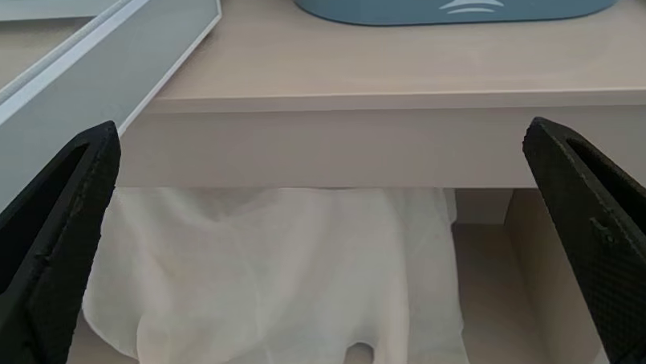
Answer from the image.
**Question:** From the camera's point of view, is pixel (x=306, y=7) or pixel (x=399, y=152) farther away?
**Answer:** Probably pixel (x=306, y=7).

**Question:** Camera-wise, pixel (x=457, y=165) or pixel (x=511, y=227), which is closer?
**Answer:** Going with pixel (x=457, y=165).

**Question:** How far back is pixel (x=493, y=340) relative to pixel (x=315, y=252), as seen by the camera in cm?
**Answer:** Looks like 15.4 centimeters.

